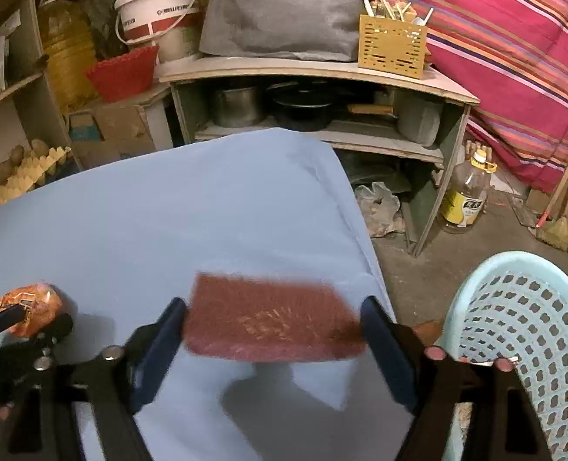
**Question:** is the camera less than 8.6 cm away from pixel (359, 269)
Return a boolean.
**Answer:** False

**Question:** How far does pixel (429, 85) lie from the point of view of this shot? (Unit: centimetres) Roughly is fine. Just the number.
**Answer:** 45

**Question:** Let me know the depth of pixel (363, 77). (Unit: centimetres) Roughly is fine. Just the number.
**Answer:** 48

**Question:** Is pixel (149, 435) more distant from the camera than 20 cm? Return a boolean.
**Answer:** False

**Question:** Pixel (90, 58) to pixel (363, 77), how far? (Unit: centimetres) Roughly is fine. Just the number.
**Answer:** 87

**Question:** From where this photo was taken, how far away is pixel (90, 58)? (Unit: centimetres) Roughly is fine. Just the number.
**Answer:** 58

